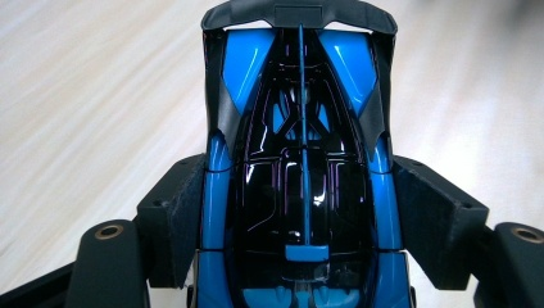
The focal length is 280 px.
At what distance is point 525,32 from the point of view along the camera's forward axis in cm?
23.3

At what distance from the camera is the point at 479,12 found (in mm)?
245

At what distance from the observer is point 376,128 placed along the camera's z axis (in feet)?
0.272

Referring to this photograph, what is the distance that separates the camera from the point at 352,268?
0.077 m

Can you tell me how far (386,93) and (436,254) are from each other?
47mm

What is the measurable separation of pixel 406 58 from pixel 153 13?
234mm

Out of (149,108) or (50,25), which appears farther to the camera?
(50,25)

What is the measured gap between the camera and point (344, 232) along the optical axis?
7.8 centimetres

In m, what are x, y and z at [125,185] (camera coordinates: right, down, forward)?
(-0.102, 0.022, 0.192)

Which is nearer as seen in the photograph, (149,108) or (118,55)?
(149,108)

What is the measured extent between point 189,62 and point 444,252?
0.228 meters

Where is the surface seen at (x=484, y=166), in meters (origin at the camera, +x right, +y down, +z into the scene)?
(0.142, 0.008, 0.185)

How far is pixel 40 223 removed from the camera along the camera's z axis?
18.3 centimetres

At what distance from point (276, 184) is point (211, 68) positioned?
1.65 inches

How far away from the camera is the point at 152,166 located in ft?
0.647

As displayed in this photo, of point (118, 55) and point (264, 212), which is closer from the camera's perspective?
point (264, 212)

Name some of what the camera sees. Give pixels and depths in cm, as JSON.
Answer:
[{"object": "blue toy car", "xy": [302, 159], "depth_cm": 7.9}]

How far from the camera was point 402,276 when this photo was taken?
7.5 cm
